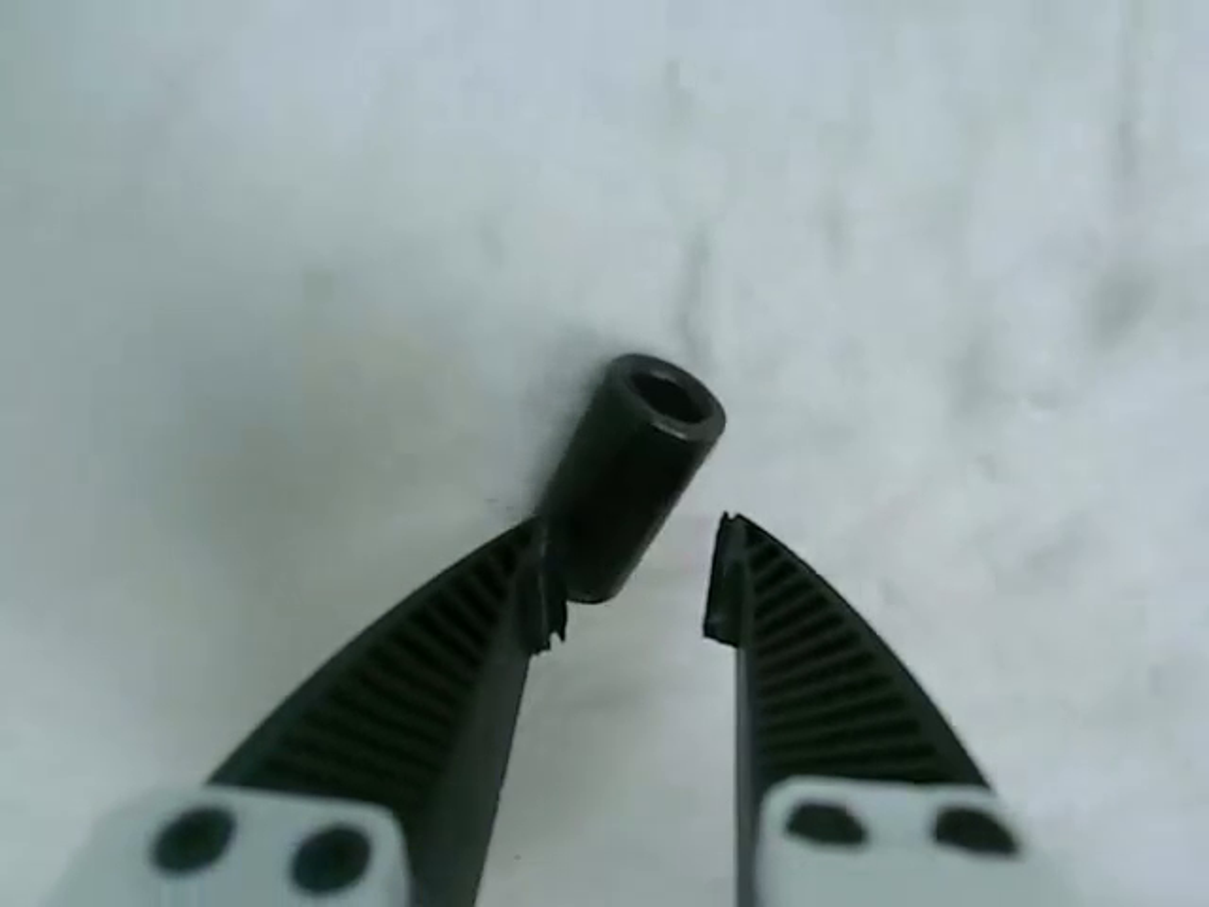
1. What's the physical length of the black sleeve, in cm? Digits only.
3.7
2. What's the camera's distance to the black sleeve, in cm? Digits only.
11.8
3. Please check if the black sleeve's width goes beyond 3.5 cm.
No.
